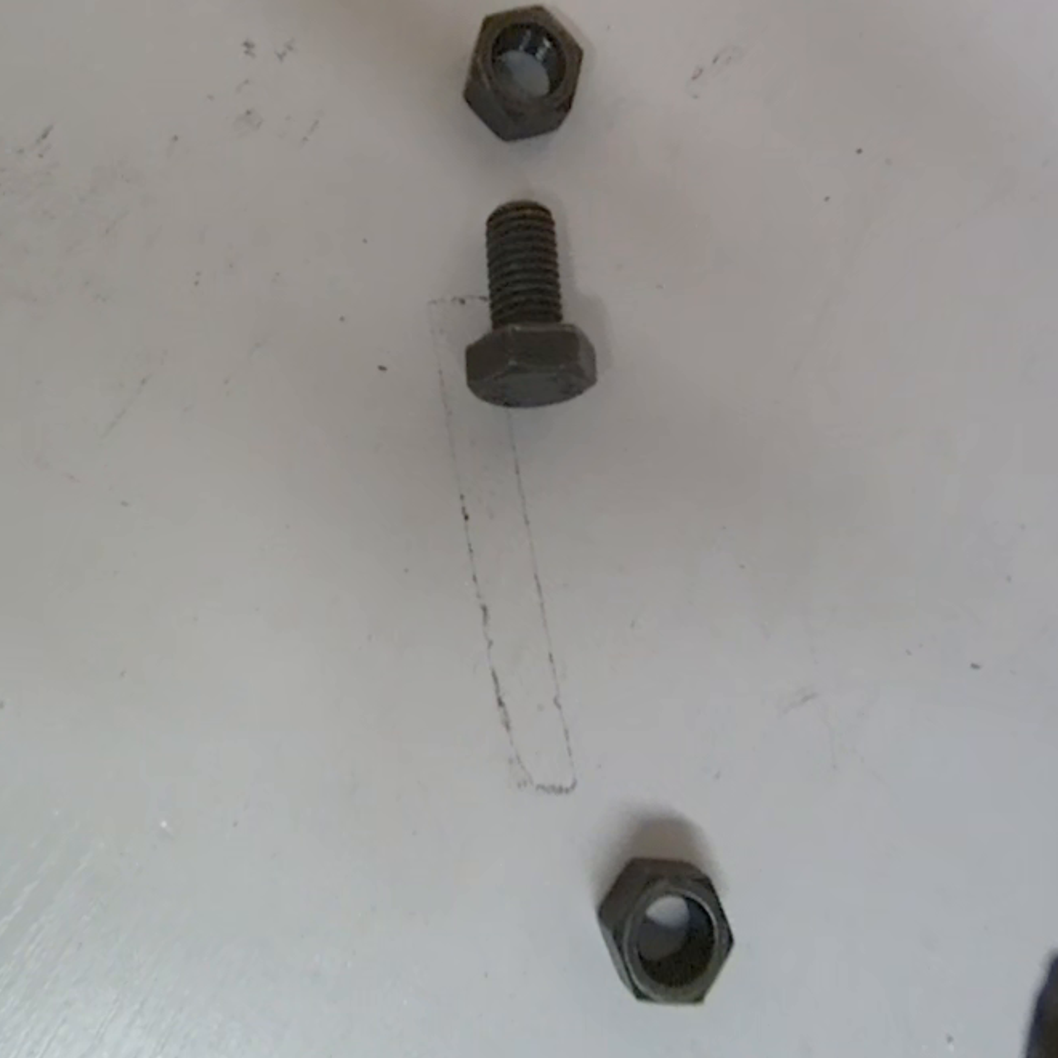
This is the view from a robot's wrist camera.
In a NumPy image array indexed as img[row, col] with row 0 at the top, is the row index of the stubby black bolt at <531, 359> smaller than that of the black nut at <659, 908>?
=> Yes
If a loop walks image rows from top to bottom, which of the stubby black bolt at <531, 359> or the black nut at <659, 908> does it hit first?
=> The stubby black bolt
